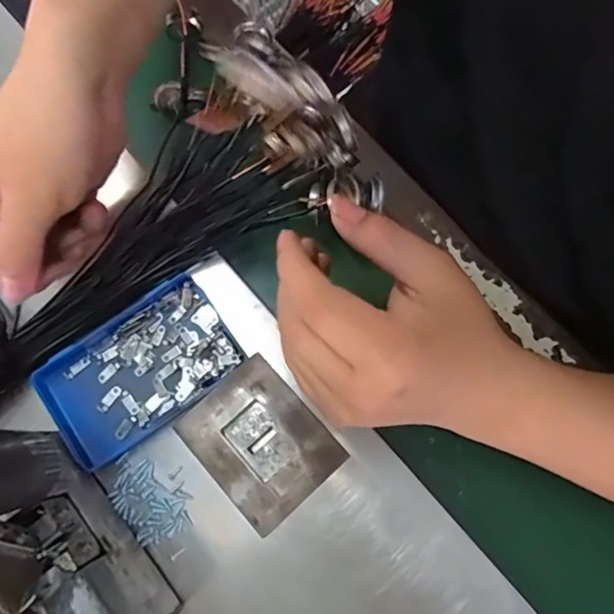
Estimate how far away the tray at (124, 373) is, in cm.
32.3
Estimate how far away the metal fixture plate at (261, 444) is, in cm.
30.5
